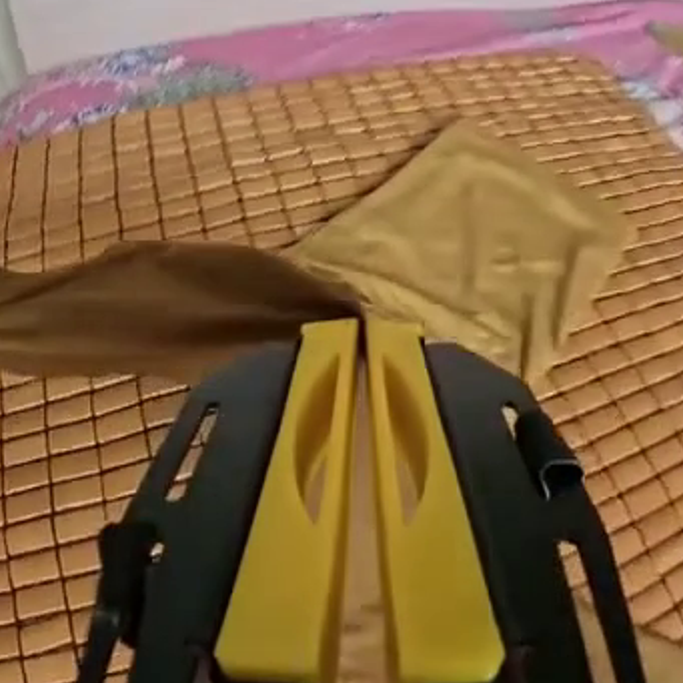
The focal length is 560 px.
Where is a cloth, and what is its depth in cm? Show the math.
Pixel: (471, 241)
Edges: (377, 189), (586, 313)
Apparent span = √((586 − 377)² + (313 − 189)²) = 243 px
True span ≈ 22.3 cm
Distance = focal length × true span ÷ apparent span = 560 × 22.3 ÷ 243 = 51.4 cm
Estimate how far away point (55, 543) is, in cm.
34.5
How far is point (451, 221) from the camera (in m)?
0.508
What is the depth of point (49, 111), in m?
0.614
